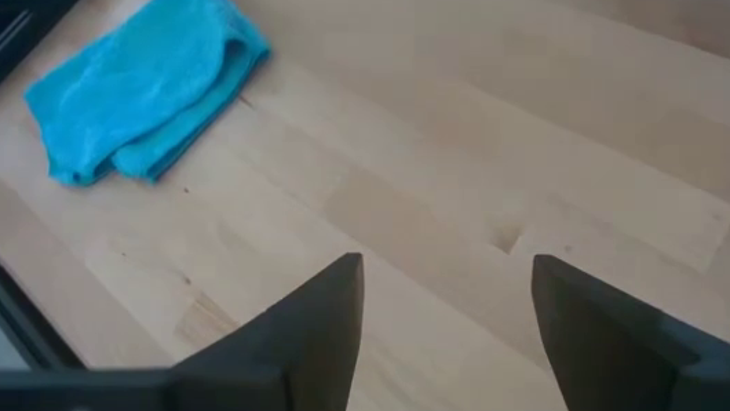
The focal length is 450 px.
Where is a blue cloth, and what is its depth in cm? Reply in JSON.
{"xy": [128, 102], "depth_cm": 41.2}
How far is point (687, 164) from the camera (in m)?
0.275
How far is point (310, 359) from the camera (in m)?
0.063
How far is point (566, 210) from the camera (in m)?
0.284
